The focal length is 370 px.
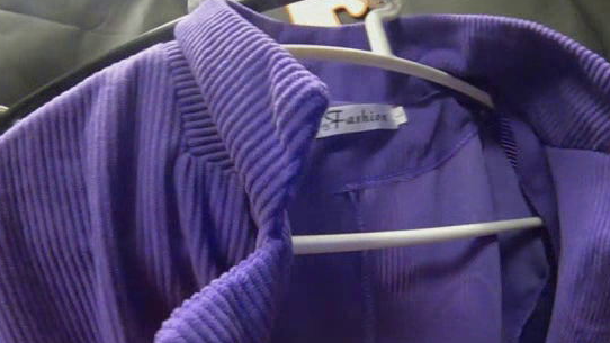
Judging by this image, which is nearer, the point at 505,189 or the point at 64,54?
the point at 505,189

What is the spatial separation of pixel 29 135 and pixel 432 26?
196mm

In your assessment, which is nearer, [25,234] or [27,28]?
[25,234]

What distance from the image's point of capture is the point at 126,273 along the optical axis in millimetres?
96

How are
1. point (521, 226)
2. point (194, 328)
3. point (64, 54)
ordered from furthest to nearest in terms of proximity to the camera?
point (64, 54) → point (521, 226) → point (194, 328)

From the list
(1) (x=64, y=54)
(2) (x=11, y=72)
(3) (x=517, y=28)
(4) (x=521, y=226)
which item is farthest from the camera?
(1) (x=64, y=54)

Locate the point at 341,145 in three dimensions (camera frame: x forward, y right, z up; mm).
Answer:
(177, 18, 14)

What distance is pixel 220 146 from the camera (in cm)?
10.8

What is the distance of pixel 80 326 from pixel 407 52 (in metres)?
0.211

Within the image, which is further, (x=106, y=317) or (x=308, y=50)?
(x=308, y=50)

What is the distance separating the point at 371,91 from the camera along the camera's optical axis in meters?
0.186

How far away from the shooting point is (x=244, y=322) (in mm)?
85

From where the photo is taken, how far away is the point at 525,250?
6.84 inches

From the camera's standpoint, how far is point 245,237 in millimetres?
106

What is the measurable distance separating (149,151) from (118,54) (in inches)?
6.82

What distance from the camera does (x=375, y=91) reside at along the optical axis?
186 millimetres

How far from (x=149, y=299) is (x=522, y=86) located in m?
0.196

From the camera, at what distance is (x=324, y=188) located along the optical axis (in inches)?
6.89

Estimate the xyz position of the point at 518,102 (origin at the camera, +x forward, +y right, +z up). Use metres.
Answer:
(0.168, 0.117, 0.042)

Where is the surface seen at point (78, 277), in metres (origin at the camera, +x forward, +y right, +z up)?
(0.092, -0.070, -0.038)

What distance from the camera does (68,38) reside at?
1.794ft

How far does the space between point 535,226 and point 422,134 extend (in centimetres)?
8.8

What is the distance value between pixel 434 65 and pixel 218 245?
155 millimetres
